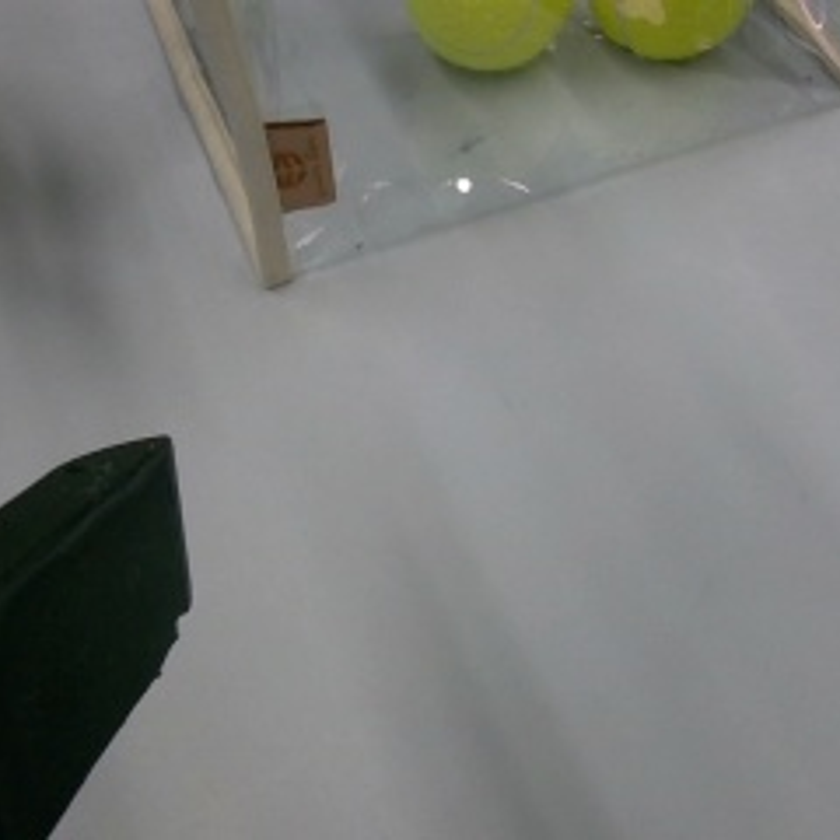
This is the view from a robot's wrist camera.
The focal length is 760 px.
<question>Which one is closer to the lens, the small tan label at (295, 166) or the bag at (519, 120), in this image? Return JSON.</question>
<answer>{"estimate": "small tan label"}</answer>
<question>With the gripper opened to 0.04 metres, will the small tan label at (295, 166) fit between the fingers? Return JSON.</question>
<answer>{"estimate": true}</answer>
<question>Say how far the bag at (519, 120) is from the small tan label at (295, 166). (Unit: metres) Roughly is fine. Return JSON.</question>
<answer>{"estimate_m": 0.11}</answer>
